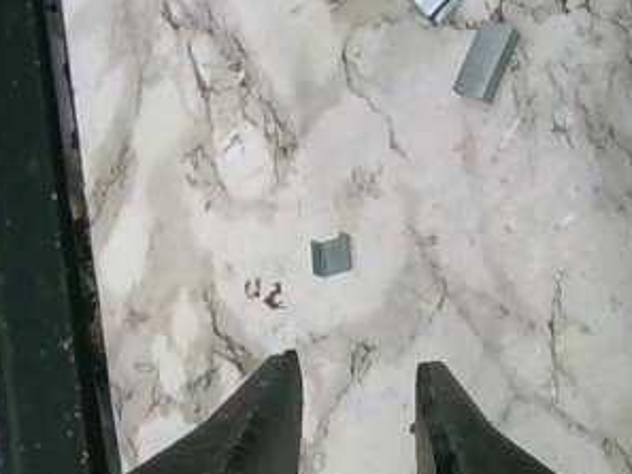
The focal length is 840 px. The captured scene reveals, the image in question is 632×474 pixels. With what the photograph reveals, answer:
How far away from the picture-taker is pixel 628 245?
23.3 cm

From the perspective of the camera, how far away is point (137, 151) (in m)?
0.38

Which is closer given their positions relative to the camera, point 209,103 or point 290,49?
point 290,49

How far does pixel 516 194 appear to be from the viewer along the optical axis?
25.8 centimetres

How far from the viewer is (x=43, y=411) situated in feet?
1.24

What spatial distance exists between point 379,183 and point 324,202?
0.079 ft

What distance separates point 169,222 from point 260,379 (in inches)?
8.85

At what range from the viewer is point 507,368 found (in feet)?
0.81

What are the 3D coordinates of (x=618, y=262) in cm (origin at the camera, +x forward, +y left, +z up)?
(23.3, -8.7, -0.7)

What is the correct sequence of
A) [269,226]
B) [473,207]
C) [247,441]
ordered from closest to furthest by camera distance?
[247,441] < [473,207] < [269,226]

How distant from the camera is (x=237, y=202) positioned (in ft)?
1.09

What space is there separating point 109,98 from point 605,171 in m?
0.24

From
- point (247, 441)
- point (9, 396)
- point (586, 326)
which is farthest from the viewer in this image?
point (9, 396)

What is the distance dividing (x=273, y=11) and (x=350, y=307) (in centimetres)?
13.0

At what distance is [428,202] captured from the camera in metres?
0.28

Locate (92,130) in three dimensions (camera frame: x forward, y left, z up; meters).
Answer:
(0.400, 0.103, 0.049)

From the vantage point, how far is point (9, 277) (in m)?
0.41

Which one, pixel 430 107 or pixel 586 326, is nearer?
pixel 586 326

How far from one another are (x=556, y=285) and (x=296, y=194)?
10.9 cm

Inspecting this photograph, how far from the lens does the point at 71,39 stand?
1.396 feet

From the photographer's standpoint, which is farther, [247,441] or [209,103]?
[209,103]

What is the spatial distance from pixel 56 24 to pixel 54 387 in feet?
0.61

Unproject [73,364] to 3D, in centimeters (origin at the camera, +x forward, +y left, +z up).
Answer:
(37.2, 10.5, -5.6)
